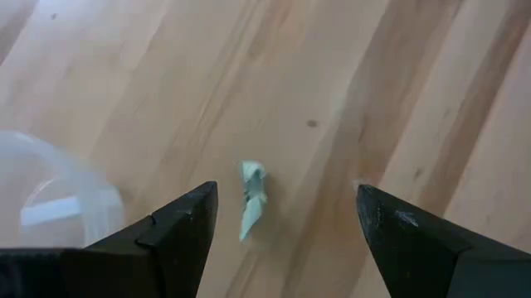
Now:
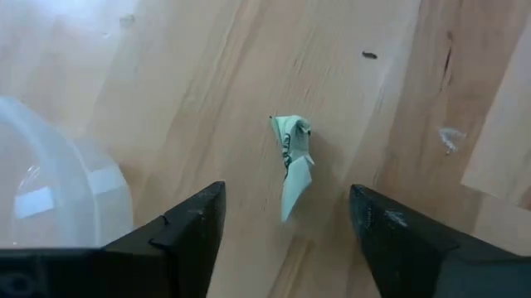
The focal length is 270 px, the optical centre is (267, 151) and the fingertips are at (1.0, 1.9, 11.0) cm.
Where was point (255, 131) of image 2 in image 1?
[225, 172]
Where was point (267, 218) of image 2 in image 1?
[228, 237]
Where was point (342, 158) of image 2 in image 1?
[286, 198]
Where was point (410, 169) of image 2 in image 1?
[331, 212]
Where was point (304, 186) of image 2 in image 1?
[256, 218]
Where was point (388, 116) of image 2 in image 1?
[320, 169]
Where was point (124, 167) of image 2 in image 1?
[122, 190]
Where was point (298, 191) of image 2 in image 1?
[252, 221]
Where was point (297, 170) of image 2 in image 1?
[253, 205]
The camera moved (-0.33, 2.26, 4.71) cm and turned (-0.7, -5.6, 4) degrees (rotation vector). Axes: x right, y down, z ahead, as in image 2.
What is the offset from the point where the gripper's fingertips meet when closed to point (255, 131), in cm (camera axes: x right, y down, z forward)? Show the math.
Match in image 1: (225, 172)
Lens distortion: small
Corrected for the turn = (225, 172) rotated by (0.7, 5.6, -4) degrees = (253, 170)
Disparity in y = 170 - 131 = 39 px
Pixels from centre = 170 - 151 = 19 px
Depth = (focal length * move down - pixels from centre * move ahead) / disparity = (270 * 2.26 - 19 * 4.71) / 39 = (610.2 - 89.49) / 39 = 520.71 / 39 = 13.4 cm
Right of the camera = (x - centre x) * depth / focal length = (255 - 267) * 13.4 / 270 = -0.6 cm
Down from the camera = (y - centre y) * depth / focal length = (131 - 151) * 13.4 / 270 = -1.0 cm
Offset = (right, down, depth) - fingertips = (-0.6, -1.0, 13.4) - (1.0, 1.9, 11.0) = (-1.6, -2.9, 2.4) cm
Would the fingertips close on that exact spot? no
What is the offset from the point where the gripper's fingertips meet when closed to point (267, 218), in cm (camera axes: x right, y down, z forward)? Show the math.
Match in image 1: (228, 237)
Lens distortion: small, but the shift is too small to rely on once the turn is undone
Estimated depth: about 12.6 cm
Right of the camera = (x - centre x) * depth / focal length = (267 - 267) * 12.6 / 270 = 0.0 cm
Down from the camera = (y - centre y) * depth / focal length = (218 - 151) * 12.6 / 270 = 3.1 cm
Offset = (right, down, depth) - fingertips = (0.0, 3.1, 12.6) - (1.0, 1.9, 11.0) = (-1.0, 1.2, 1.6) cm
Would the fingertips close on that exact spot? maybe
